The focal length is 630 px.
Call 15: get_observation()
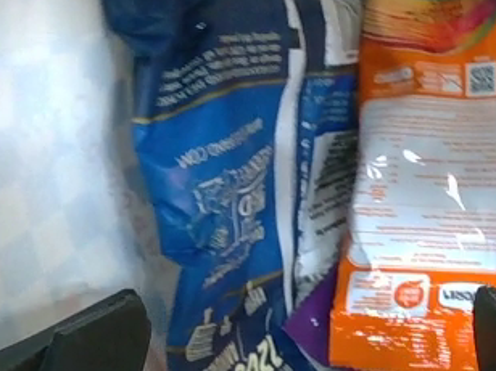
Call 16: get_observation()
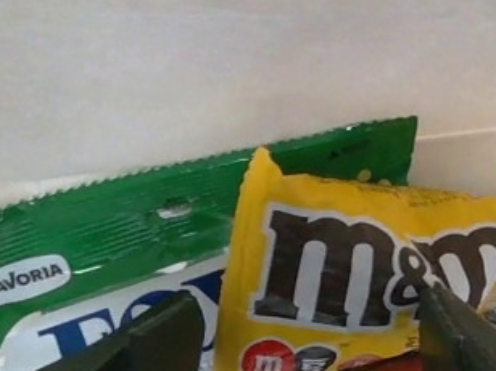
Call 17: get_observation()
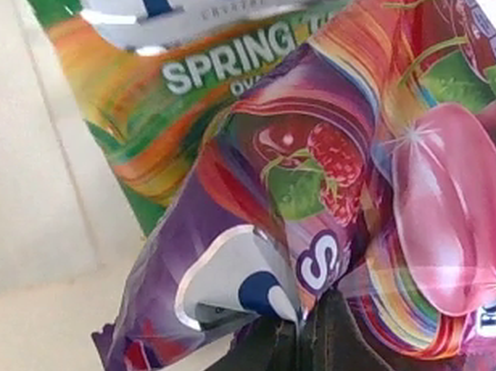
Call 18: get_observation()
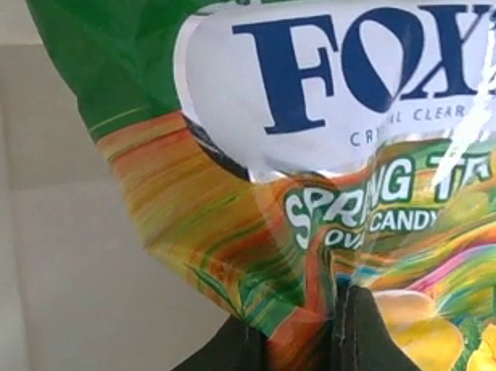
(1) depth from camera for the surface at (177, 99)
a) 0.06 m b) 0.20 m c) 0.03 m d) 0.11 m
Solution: d)
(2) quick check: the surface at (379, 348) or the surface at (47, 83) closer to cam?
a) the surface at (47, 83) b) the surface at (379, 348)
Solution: b)
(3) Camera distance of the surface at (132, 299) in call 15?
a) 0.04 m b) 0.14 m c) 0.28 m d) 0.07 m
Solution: b)
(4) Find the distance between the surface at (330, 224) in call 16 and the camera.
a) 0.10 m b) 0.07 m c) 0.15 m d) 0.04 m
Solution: c)
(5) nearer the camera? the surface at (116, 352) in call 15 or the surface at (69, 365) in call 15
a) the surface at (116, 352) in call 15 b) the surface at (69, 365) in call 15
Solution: b)
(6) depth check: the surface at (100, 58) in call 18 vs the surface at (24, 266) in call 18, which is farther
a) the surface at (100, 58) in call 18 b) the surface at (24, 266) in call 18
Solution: b)
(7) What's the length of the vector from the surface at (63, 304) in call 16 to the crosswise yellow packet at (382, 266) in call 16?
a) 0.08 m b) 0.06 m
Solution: a)
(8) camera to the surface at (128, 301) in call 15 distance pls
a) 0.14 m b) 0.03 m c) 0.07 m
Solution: a)
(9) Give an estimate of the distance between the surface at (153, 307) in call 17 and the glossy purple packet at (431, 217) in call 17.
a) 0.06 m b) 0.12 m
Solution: a)
